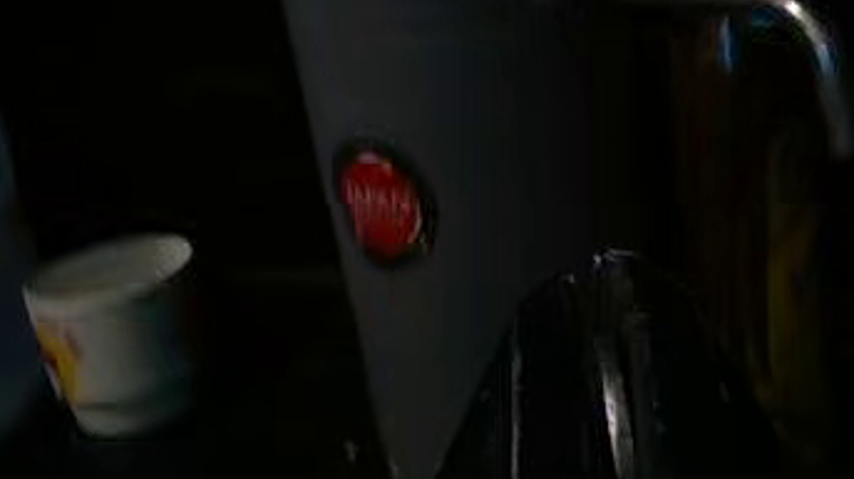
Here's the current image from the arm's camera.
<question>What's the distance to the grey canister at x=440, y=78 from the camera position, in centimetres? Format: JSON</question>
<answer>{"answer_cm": 32.8}</answer>
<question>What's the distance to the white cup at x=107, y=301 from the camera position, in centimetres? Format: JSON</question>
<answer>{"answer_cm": 49.7}</answer>
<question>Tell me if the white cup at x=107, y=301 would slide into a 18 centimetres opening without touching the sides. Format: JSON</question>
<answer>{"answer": true}</answer>
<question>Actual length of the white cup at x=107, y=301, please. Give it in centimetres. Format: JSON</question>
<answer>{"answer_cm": 10.9}</answer>
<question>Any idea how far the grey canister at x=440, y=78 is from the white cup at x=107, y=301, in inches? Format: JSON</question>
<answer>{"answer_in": 10.5}</answer>
